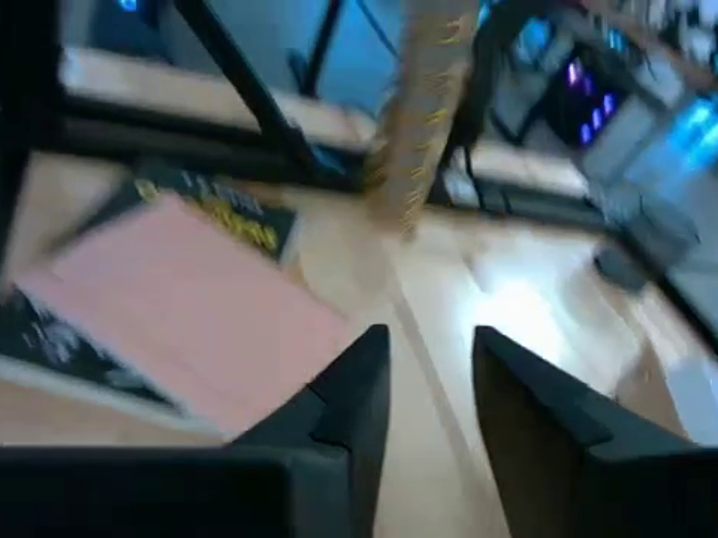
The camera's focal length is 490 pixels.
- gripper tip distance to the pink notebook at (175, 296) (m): 0.26
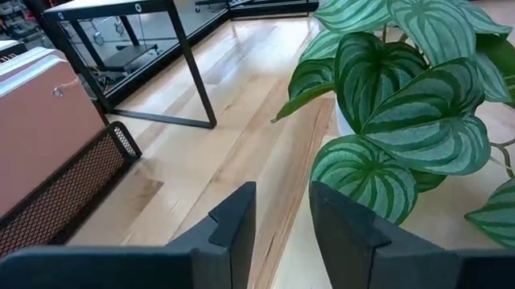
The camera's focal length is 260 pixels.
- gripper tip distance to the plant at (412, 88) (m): 0.09
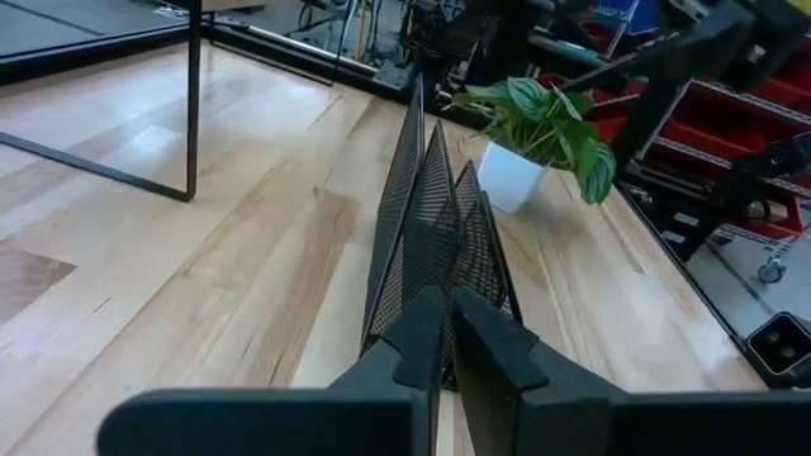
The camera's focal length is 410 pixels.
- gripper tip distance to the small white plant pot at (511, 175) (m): 0.39
